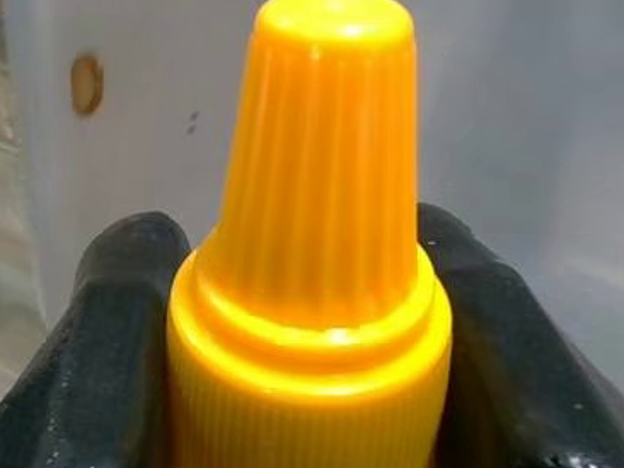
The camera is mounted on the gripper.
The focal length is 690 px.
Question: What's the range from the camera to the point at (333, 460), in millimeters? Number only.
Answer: 64

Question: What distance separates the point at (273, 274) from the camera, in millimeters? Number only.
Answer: 61

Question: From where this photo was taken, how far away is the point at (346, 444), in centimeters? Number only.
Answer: 6.3

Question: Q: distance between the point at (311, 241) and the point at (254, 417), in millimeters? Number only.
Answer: 17

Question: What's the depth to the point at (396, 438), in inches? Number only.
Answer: 2.6

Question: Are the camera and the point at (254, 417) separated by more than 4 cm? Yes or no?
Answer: Yes

